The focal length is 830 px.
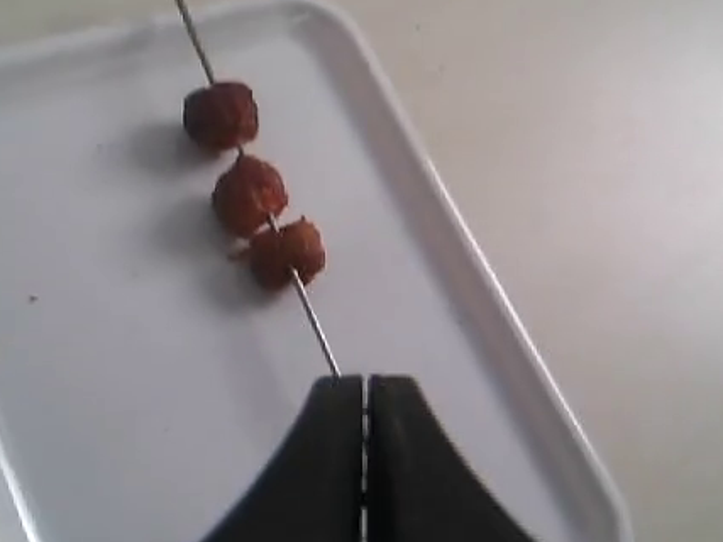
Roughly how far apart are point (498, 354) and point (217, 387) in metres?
0.106

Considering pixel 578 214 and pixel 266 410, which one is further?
pixel 578 214

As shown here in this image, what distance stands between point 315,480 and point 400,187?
247mm

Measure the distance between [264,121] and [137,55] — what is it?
2.10 inches

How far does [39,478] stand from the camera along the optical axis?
0.257m

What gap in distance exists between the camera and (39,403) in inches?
10.38

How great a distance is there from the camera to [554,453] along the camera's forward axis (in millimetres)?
311

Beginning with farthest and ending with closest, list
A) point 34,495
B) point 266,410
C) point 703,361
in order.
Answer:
point 703,361 > point 34,495 > point 266,410

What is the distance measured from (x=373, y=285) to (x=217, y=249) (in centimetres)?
5.9

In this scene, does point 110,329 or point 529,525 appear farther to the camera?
point 110,329

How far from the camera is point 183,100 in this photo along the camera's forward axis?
1.027ft

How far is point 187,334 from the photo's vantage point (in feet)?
0.934

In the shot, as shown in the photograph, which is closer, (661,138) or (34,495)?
(34,495)

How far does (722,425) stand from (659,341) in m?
0.040

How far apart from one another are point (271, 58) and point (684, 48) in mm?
219

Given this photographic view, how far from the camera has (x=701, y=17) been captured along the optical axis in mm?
429

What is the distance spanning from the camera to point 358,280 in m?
0.312

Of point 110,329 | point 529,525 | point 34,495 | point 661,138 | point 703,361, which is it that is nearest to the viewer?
point 529,525

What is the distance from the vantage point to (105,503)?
0.261 metres

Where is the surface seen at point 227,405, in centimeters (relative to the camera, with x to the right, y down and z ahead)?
(-4.4, 4.4, 28.1)

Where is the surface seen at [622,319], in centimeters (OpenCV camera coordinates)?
(10.7, 2.0, 34.6)

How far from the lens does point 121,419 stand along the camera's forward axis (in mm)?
270

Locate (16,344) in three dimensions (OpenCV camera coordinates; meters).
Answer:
(-0.109, 0.023, 0.266)
